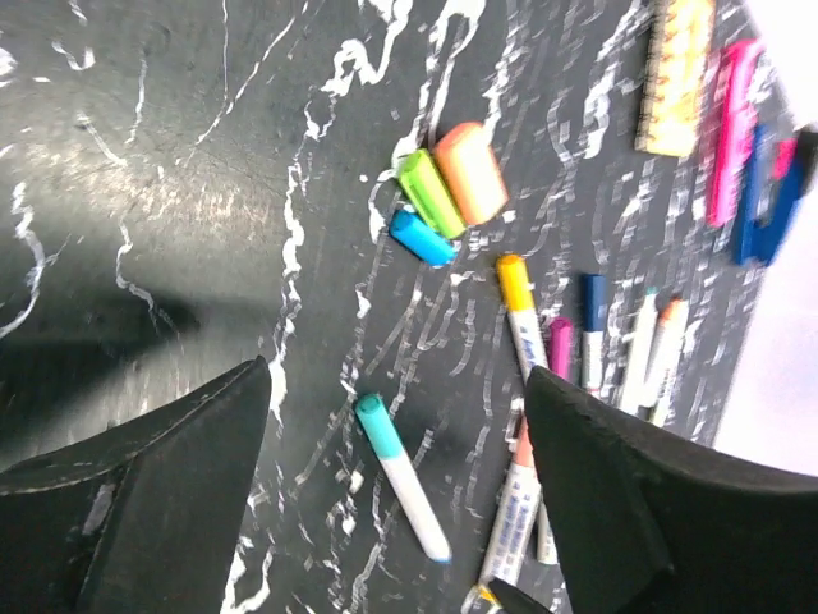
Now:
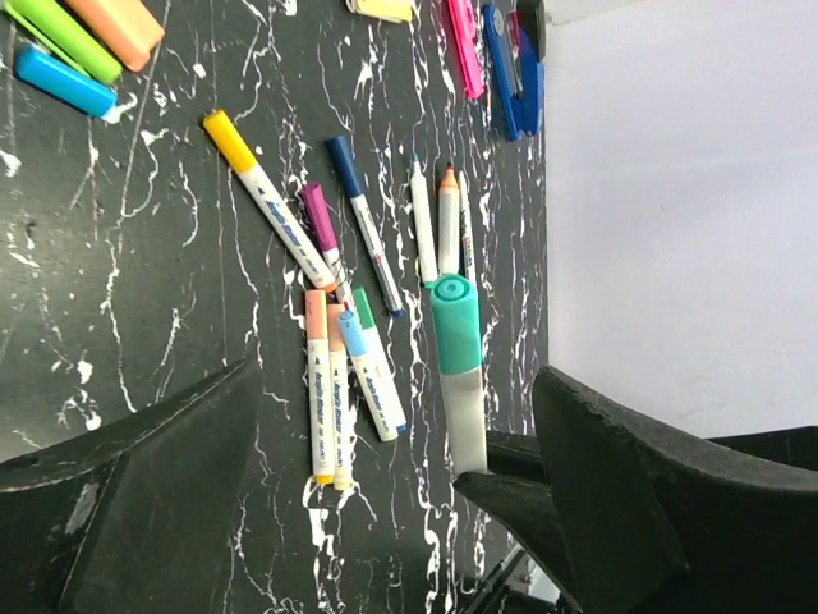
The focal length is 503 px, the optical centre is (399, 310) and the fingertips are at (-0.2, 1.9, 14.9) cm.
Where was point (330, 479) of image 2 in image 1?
[489, 594]
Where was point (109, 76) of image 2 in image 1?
[453, 232]
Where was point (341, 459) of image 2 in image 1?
[506, 578]
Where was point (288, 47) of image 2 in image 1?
[579, 189]
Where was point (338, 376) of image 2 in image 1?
[527, 502]
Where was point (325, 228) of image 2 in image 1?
[560, 361]
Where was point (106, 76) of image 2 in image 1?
[451, 232]
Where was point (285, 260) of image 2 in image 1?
[518, 388]
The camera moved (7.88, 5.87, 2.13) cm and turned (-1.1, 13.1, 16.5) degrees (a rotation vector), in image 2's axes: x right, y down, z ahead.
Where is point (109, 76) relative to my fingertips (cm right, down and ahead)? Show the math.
Match in image 1: (453, 232)
Lens distortion: small
With the camera's turn undone = (453, 232) rotated by (1.1, -13.1, -16.5) degrees = (313, 226)
Shift in x = 313 - 109 = 204 px
Pixels from centre = 313 - 399 = -86 px
Depth = (focal length * move right - pixels from centre * move ahead) / shift = (503 * 7.88 - (-86) * 2.13) / 204 = (3963.64 - (-183.18)) / 204 = 4146.82 / 204 = 20.3 cm
Right of the camera ≈ -11.9 cm
Down from the camera ≈ -9.6 cm
Offset = (right, down, depth) - fingertips = (-11.9, -9.6, 20.3) - (-0.2, 1.9, 14.9) = (-11.7, -11.5, 5.4) cm
Between the fingers? no
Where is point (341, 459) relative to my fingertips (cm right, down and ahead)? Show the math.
Match in image 1: (506, 578)
Lens distortion: small
With the camera's turn undone = (506, 578) rotated by (1.1, -13.1, -16.5) degrees = (457, 533)
Shift in x = 457 - 341 = 116 px
Pixels from centre = 457 - 399 = 58 px
Depth = (focal length * move right - pixels from centre * move ahead) / shift = (503 * 7.88 - 58 * 2.13) / 116 = (3963.64 - 123.54) / 116 = 3840.1 / 116 = 33.1 cm
Right of the camera = (x - centre x) * depth / focal length = (341 - 399) * 33.1 / 503 = -3.8 cm
Down from the camera = (y - centre y) * depth / focal length = (459 - 310) * 33.1 / 503 = 9.8 cm
Offset = (right, down, depth) - fingertips = (-3.8, 9.8, 33.1) - (-0.2, 1.9, 14.9) = (-3.6, 7.9, 18.2) cm
Between the fingers? no
